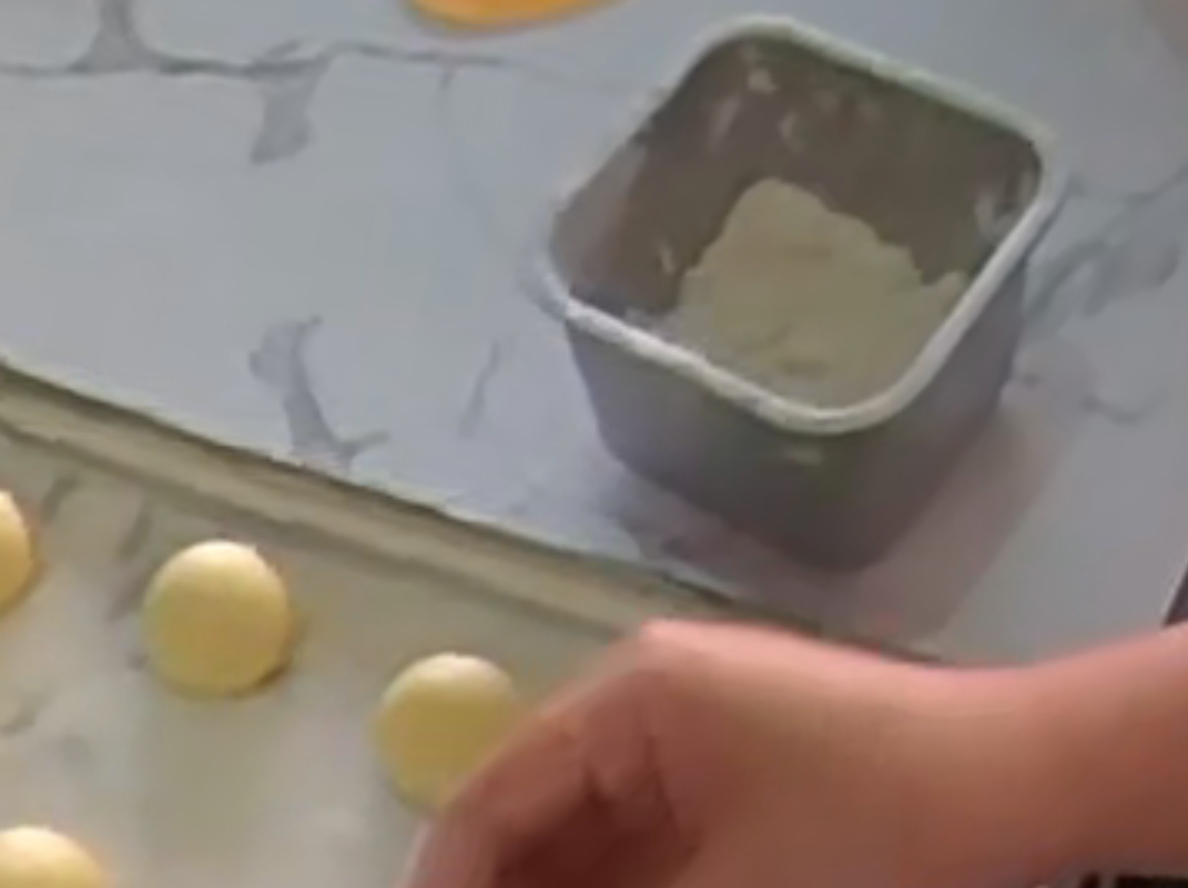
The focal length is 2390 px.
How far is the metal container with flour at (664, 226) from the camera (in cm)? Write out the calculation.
Opposite edges: (906, 68), (687, 506)
Actual span ≈ 13.3 cm
Apparent span = √((906 − 687)² + (506 − 68)²) = 490 px
Depth = focal length × actual span / apparent span = 2390 × 13.3 / 490 = 64.9 cm
